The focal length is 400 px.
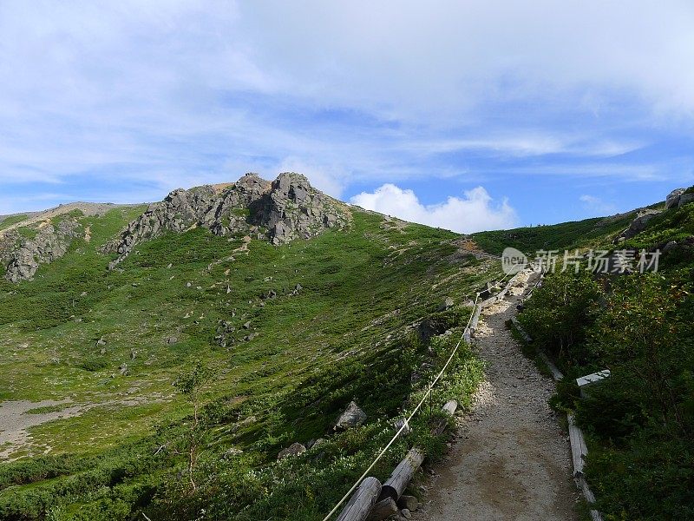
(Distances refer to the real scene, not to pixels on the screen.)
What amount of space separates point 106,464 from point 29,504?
18.0ft

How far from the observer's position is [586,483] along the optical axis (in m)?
9.46

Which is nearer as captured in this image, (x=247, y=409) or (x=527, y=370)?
(x=527, y=370)

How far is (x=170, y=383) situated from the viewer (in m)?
58.5

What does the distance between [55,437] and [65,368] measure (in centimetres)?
2992

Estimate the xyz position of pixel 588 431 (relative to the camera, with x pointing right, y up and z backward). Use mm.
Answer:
(7008, -4970, -11500)

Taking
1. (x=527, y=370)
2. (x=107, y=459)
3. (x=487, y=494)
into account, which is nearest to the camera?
(x=487, y=494)

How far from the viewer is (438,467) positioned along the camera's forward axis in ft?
37.7

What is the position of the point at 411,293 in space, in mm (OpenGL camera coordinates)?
(10189, -5129, -62500)

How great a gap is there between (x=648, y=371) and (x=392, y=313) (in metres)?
46.0

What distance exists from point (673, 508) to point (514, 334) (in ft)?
60.1

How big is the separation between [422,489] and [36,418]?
188 ft

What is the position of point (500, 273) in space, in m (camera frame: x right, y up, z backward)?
(20.18, -1.66, -52.25)

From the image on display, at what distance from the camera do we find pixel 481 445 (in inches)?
497

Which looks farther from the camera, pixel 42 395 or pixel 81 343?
pixel 81 343

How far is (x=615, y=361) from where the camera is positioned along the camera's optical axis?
35.1ft

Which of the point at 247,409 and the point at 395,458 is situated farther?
the point at 247,409

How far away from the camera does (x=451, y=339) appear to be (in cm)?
2273

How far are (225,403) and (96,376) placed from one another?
34374mm

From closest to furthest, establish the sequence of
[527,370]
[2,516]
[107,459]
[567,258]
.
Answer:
[527,370]
[2,516]
[107,459]
[567,258]

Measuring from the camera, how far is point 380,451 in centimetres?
1159

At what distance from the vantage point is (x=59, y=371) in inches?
2598

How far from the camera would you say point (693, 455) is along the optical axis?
23.7 feet
